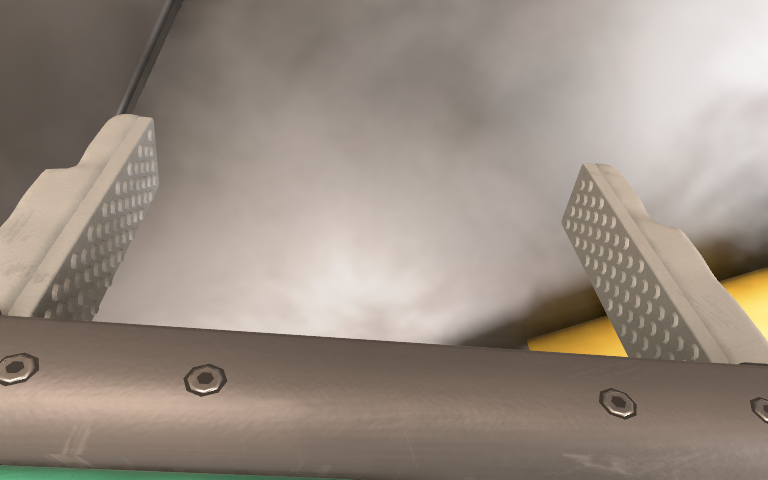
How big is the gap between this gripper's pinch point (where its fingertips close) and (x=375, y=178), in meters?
0.036

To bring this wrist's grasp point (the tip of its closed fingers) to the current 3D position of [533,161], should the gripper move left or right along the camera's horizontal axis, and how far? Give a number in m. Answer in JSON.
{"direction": "right", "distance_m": 0.052}

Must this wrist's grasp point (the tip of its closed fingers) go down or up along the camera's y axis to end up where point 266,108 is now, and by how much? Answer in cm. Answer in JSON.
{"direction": "up", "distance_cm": 2.2}

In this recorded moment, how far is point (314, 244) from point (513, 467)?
0.153 metres

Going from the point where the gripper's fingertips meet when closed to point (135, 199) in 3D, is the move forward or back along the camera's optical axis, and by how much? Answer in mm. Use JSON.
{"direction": "back", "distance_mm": 24}

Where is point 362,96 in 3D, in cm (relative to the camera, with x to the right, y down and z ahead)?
(-0.6, -4.3, 18.3)

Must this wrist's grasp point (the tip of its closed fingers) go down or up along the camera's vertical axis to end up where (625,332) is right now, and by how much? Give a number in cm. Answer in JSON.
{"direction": "down", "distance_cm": 3.8}

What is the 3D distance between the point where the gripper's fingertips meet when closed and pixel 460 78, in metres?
0.043

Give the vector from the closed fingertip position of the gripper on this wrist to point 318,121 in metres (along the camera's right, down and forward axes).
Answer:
(-0.017, -0.018, 0.024)

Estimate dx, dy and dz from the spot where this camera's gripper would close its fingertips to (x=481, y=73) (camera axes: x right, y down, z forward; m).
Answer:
(0.032, -0.031, 0.017)

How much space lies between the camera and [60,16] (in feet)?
0.484

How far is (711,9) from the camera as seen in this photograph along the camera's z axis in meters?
0.173

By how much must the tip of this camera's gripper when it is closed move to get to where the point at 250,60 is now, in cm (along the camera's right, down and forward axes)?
(-3.5, -3.4, 1.2)

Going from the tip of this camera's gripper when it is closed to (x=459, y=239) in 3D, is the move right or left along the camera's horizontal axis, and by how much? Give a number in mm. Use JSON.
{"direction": "right", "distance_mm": 30}

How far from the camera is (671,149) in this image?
7.80 inches

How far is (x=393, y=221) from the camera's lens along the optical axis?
21.0 centimetres

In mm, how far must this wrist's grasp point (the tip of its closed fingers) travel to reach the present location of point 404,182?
38

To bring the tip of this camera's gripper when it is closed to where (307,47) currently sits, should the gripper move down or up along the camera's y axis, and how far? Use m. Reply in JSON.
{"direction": "up", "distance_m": 0.037}

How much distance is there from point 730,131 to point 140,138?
175 millimetres
